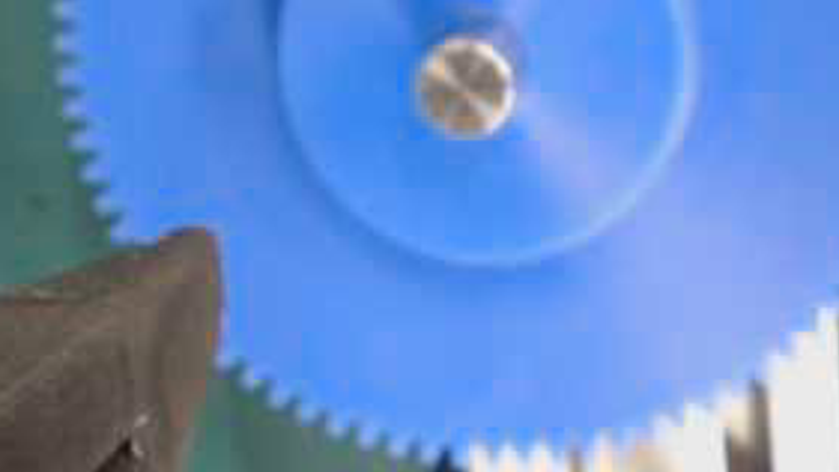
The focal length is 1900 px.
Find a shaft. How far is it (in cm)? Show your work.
Pixel: (464, 85)
Edges: (465, 37), (465, 135)
Apparent span = 135 − 37 = 98 px
Real span ≈ 1.2 cm
Distance from the camera = focal length × real span ÷ apparent span = 1900 × 1.2 ÷ 98 = 23.3 cm
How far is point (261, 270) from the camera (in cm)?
27.1
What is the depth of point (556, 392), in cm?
27.2
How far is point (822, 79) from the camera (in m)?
0.259
